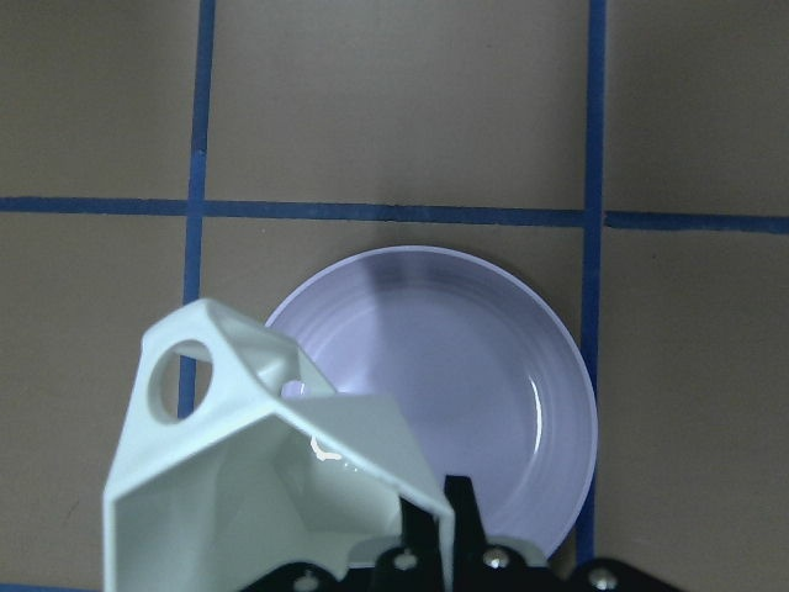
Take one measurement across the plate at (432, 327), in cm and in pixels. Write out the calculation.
Real size: about 17.9 cm
Edge pixels: (348, 258), (589, 486)
Apparent size = sqrt((589 - 348)^2 + (486 - 258)^2) = 332 px
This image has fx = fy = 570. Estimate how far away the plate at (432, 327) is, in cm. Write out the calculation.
Distance = focal length * real size / apparent size = 570 * 17.9 / 332 = 30.7 cm
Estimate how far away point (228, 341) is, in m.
0.164
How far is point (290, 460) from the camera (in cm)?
22.2
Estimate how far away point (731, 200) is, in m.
0.329
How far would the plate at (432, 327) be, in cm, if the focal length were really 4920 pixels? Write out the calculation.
Distance = focal length * real size / apparent size = 4920 * 17.9 / 332 = 265.3 cm
